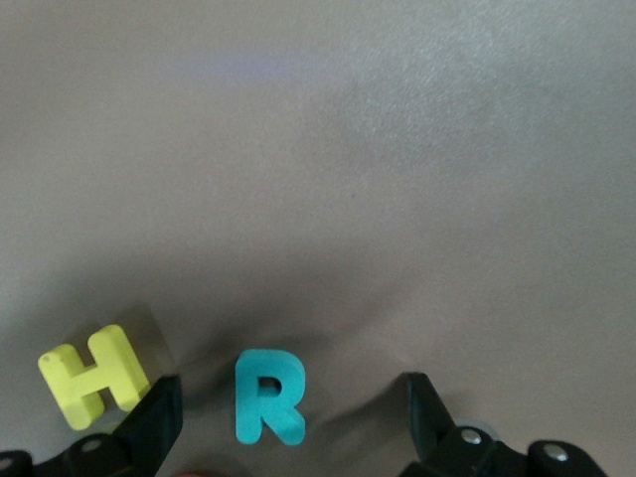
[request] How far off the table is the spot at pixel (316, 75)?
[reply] About 0.0 centimetres
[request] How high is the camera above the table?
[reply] About 13.9 centimetres
